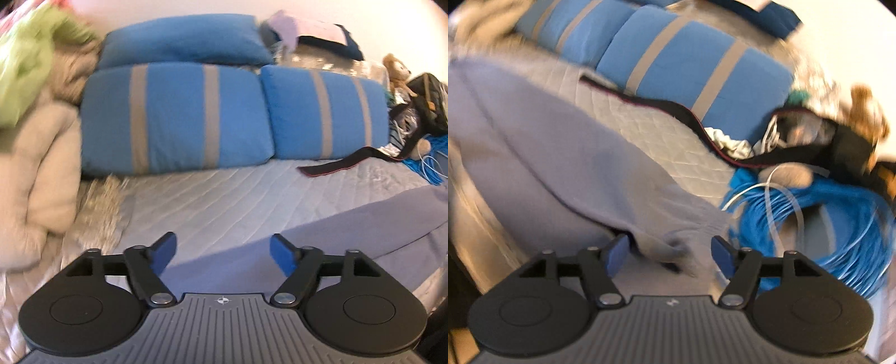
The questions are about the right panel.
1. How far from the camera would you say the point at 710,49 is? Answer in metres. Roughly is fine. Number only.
0.51
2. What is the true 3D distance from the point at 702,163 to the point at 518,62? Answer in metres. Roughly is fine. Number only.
0.70
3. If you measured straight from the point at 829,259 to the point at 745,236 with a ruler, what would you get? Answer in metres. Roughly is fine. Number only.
0.15
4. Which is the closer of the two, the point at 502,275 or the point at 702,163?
point at 502,275
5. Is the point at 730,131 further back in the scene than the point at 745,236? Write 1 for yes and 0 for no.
1
